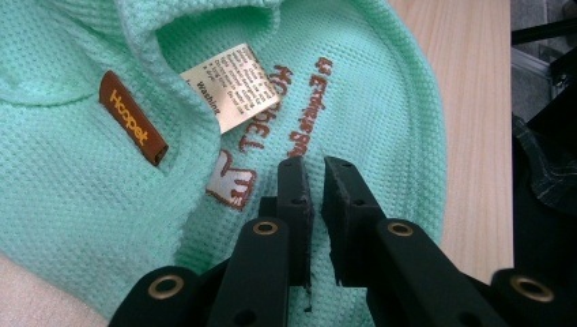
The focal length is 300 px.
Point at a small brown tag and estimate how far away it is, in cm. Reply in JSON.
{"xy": [117, 100], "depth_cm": 8.9}
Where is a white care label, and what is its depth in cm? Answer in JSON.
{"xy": [227, 79], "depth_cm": 9.6}
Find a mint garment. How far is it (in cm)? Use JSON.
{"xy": [106, 217], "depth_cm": 8.5}
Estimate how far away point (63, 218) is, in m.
0.08
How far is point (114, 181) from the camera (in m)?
0.09
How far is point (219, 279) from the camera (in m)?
0.06
